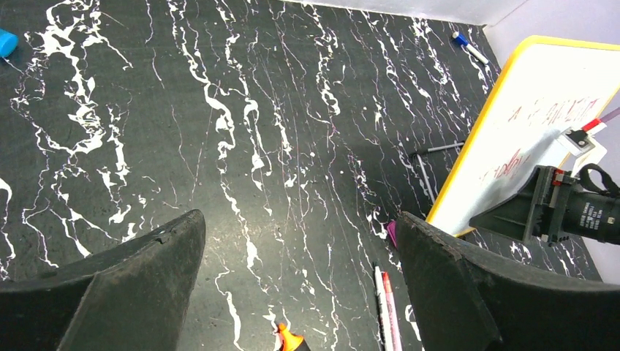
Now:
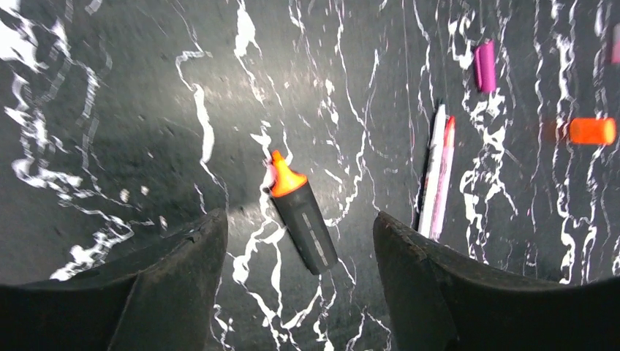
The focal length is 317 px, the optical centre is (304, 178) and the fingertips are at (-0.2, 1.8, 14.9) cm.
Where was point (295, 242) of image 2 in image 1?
out of view
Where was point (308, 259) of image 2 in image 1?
out of view
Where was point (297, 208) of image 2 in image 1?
out of view
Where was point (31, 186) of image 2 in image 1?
out of view
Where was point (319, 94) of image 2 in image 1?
[300, 279]
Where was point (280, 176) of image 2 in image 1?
[286, 340]
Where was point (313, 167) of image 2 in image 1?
[305, 328]
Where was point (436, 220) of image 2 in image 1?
[397, 347]
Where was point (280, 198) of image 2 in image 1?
out of view
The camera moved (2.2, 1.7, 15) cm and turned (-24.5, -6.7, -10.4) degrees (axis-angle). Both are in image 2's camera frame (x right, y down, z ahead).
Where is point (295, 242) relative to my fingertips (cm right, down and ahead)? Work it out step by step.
In image 1: out of view, so can't triangulate
Depth ≈ 23.7 cm
Right of the camera = (x - centre x) · depth / focal length = (295 - 304) · 23.7 / 317 = -0.7 cm
Down from the camera = (y - centre y) · depth / focal length = (242 - 178) · 23.7 / 317 = 4.8 cm
Offset = (right, down, depth) - fingertips = (-0.7, 4.8, 23.7) - (-0.2, 1.8, 14.9) = (-0.5, 3.0, 8.8) cm
Between the fingers? no
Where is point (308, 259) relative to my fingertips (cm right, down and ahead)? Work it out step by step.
In image 1: out of view, so can't triangulate
Depth ≈ 23.7 cm
Right of the camera = (x - centre x) · depth / focal length = (308 - 304) · 23.7 / 317 = 0.3 cm
Down from the camera = (y - centre y) · depth / focal length = (259 - 178) · 23.7 / 317 = 6.1 cm
Offset = (right, down, depth) - fingertips = (0.3, 6.1, 23.7) - (-0.2, 1.8, 14.9) = (0.5, 4.3, 8.8) cm
Between the fingers? no
